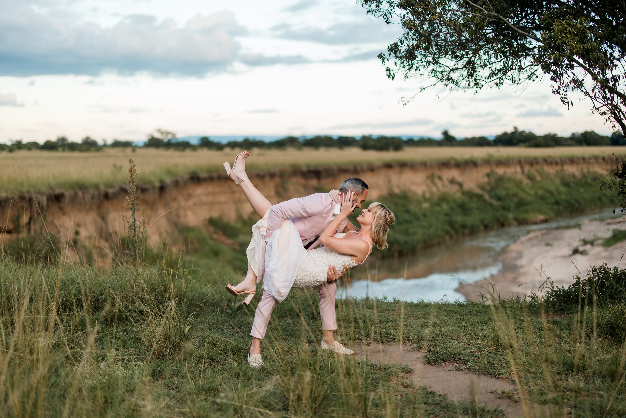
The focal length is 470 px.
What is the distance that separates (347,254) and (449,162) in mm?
31319

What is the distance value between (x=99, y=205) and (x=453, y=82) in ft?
37.6

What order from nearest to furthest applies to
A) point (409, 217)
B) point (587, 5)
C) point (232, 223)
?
point (587, 5), point (232, 223), point (409, 217)

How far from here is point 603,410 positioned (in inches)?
131

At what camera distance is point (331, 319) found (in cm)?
491

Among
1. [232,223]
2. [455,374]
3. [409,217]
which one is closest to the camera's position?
[455,374]

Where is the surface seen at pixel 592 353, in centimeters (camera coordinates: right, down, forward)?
(252, 130, 423)

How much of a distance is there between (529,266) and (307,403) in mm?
14447

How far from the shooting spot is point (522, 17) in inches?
267

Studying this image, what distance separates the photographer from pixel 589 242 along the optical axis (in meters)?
17.6

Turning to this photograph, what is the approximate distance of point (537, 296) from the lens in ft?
21.5

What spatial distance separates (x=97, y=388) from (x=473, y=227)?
26.6 m

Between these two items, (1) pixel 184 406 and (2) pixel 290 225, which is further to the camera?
(2) pixel 290 225

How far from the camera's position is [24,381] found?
3508 mm

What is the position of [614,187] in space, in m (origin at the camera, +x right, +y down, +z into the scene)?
(4.21, -0.30, 6.55)

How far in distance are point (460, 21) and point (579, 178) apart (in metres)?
39.1

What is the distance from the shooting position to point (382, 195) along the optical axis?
1141 inches

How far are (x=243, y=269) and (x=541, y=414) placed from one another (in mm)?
6210

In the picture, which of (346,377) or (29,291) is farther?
(29,291)

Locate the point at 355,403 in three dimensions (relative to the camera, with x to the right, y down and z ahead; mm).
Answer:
(294, 1346, 3248)

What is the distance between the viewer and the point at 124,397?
3.64 meters

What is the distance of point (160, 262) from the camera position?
6.84 m

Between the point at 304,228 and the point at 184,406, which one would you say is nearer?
the point at 184,406
